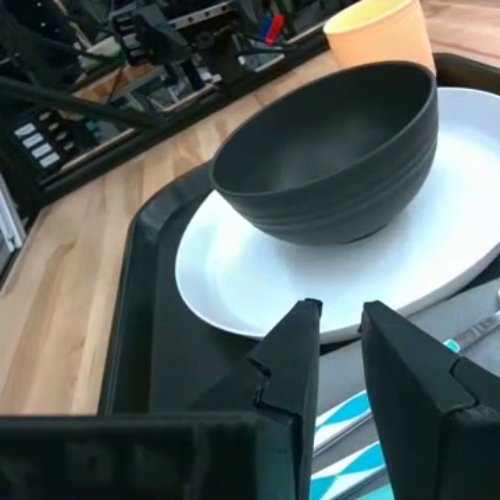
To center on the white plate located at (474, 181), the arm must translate right.
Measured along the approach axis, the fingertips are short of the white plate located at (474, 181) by 7.9 inches.
